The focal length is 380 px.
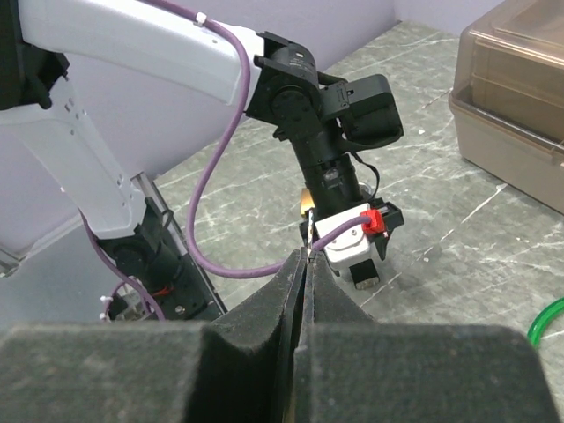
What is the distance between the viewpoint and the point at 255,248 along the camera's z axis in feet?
2.005

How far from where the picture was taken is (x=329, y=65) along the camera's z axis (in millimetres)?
915

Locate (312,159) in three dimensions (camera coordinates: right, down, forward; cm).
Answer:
(3.2, -5.5, 39.9)

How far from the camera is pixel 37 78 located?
0.341 metres

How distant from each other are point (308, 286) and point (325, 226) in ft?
0.965

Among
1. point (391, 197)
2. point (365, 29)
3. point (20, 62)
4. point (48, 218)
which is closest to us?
point (20, 62)

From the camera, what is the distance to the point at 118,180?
1.527 ft

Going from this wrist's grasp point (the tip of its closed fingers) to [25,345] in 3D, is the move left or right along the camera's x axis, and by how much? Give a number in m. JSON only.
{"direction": "left", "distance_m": 0.032}

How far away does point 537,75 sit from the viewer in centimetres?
38.9

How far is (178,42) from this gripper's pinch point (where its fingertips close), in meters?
0.245

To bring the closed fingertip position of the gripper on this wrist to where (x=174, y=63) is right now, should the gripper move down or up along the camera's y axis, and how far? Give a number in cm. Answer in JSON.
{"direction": "up", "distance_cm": 14.1}

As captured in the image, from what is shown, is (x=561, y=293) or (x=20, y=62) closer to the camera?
(x=20, y=62)

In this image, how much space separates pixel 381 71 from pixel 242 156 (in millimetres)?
347

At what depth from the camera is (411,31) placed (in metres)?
0.862

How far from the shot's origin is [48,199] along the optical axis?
2.536 ft

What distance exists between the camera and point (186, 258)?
0.637 m

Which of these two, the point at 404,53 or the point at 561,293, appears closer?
the point at 561,293

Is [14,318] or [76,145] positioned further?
[14,318]

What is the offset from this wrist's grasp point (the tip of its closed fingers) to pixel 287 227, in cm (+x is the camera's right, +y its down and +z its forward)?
(0.0, 0.8, 46.6)

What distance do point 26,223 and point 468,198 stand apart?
794mm

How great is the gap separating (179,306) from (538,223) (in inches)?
20.26

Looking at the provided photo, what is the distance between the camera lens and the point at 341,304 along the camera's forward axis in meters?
0.089

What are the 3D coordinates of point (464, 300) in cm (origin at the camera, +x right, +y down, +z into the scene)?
(22.4, 11.0, 44.7)

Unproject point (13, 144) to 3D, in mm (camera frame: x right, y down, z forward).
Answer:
(-454, -115, 696)

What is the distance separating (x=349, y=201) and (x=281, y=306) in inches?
13.19

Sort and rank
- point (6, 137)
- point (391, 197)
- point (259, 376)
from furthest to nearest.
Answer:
point (6, 137) → point (391, 197) → point (259, 376)

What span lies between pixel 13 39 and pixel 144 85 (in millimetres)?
464
